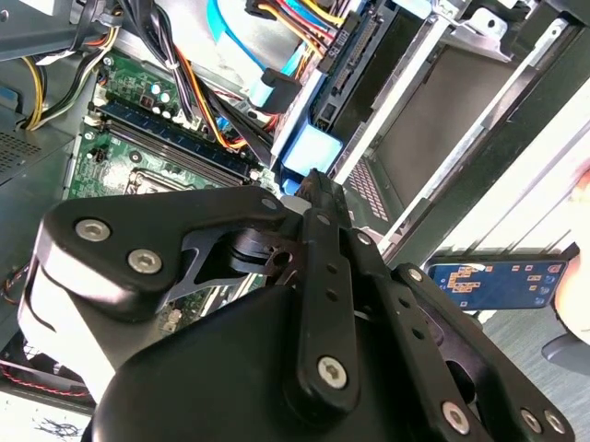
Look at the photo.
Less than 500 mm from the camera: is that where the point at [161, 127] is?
yes
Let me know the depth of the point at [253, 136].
26.8 cm
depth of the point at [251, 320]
7.5 cm
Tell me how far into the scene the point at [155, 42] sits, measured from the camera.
24.1 cm
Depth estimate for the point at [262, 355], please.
6.9 cm
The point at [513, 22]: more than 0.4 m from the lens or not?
no
